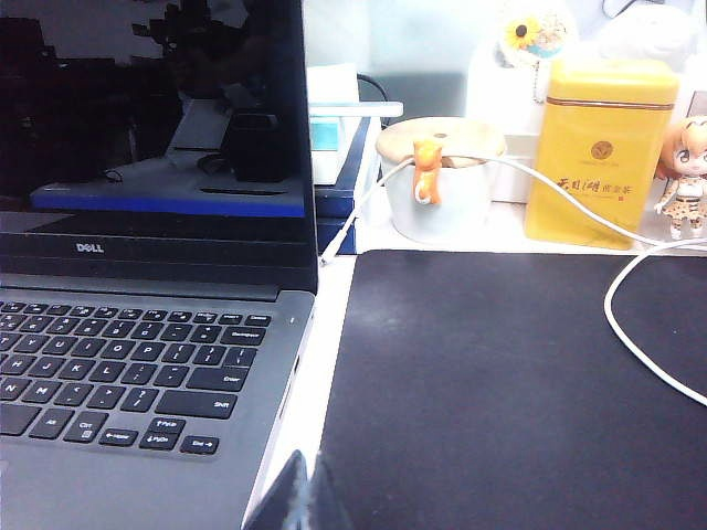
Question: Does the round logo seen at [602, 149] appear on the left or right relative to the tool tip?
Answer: right

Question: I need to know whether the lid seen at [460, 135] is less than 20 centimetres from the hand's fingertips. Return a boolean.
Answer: false

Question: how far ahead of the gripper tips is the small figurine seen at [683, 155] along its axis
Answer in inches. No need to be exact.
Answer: around 12 inches

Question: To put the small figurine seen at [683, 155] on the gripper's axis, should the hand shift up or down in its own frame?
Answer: down

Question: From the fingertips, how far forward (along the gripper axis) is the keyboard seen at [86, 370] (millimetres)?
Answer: around 146 millimetres

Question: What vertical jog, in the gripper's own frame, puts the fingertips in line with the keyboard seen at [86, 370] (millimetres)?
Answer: 119 millimetres down

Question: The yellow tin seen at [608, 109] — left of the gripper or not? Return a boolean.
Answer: false

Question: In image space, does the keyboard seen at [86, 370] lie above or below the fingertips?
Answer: above

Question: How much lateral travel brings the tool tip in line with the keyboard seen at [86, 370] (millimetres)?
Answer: 148 millimetres left

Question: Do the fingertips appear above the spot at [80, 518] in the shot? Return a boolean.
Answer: true

